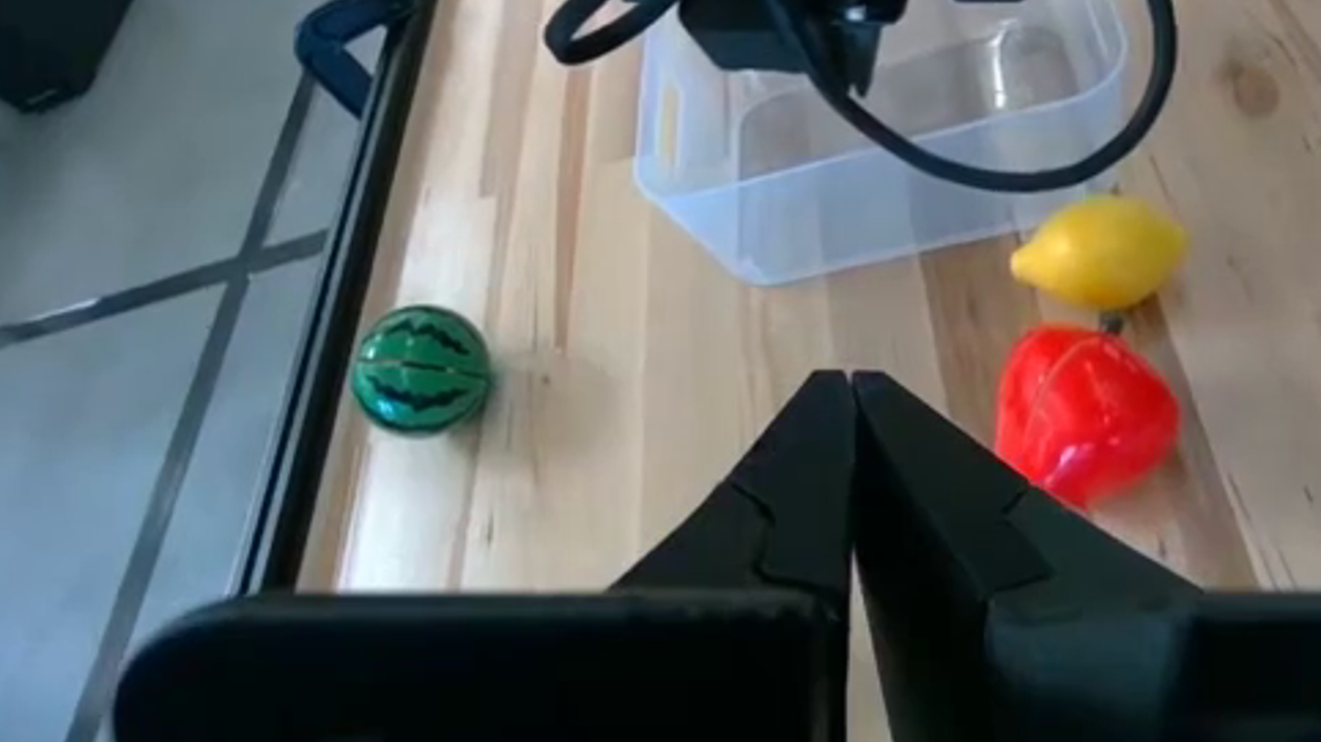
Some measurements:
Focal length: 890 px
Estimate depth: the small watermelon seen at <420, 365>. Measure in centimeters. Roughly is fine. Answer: about 40 cm
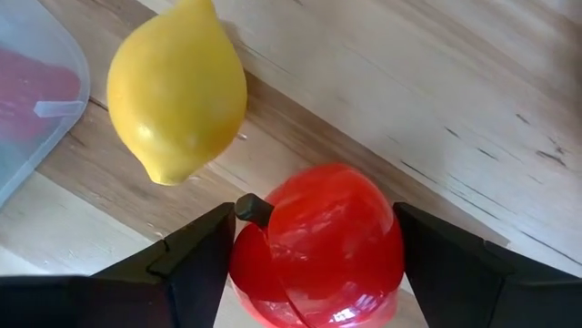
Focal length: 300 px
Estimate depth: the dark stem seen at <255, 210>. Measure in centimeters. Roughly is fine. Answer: about 9 cm
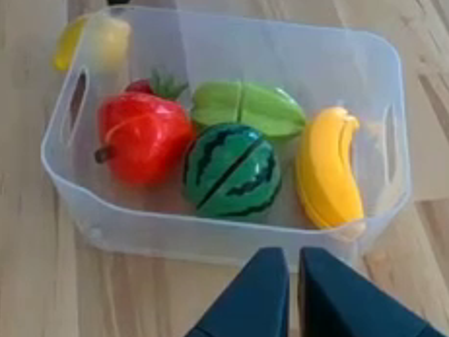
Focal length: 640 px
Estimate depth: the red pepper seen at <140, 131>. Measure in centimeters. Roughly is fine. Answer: about 38 cm
